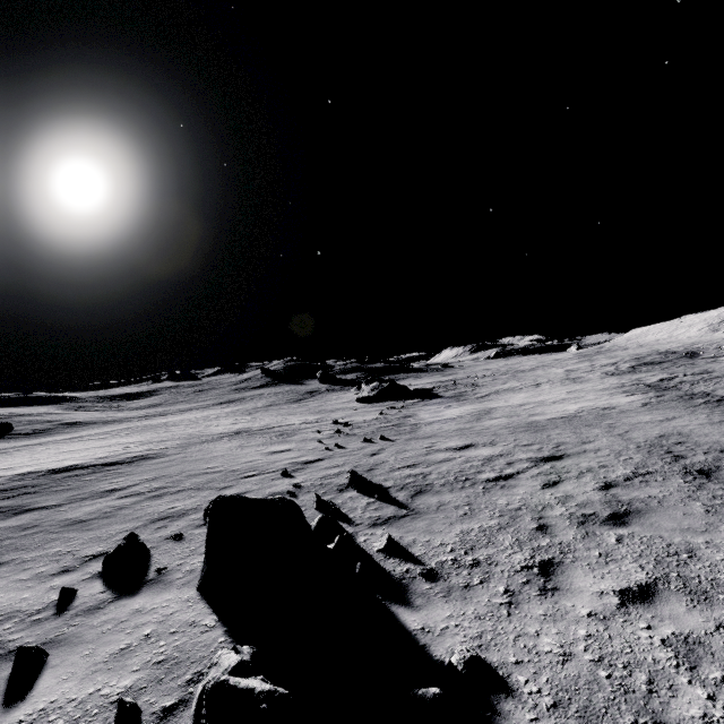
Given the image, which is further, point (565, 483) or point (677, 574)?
point (565, 483)

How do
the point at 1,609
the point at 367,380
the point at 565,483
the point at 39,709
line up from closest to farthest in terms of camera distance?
the point at 39,709 → the point at 1,609 → the point at 565,483 → the point at 367,380

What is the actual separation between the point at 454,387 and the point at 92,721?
38.6 m

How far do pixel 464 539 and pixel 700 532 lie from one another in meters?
3.62

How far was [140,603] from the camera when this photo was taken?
17.7 ft

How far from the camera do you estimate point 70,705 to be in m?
3.65

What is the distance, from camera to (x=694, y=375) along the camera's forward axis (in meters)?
24.1

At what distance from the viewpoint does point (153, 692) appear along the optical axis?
3.71m

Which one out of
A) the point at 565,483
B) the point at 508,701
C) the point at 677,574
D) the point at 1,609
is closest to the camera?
the point at 508,701

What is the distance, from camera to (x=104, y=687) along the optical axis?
3852mm

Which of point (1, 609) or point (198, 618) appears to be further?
point (1, 609)

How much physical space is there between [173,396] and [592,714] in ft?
282

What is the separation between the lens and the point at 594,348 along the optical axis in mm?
74625

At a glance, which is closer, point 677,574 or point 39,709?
point 39,709

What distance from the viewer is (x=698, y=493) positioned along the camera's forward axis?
706cm

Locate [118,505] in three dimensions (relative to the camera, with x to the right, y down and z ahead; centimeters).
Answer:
(-717, 421, 1065)

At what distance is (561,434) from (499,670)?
442 inches

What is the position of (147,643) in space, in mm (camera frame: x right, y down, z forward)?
(-2656, 3482, 4484)

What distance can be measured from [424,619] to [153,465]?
50.2ft

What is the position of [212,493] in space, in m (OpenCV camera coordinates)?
(-4.45, 3.92, 10.76)

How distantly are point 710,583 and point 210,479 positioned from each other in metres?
12.5

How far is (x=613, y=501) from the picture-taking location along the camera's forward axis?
23.5 ft

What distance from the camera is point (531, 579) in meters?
4.95
